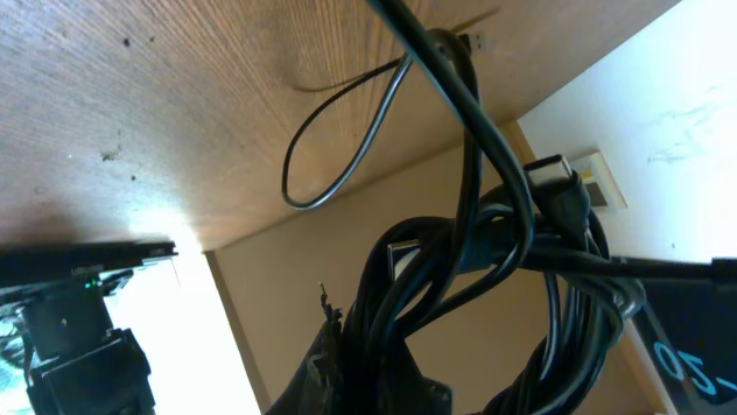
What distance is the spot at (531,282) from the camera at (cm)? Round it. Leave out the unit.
90
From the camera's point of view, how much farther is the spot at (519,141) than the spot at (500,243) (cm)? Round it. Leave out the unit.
86
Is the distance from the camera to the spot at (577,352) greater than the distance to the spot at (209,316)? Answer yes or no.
No
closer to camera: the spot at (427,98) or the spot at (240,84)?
spot at (240,84)
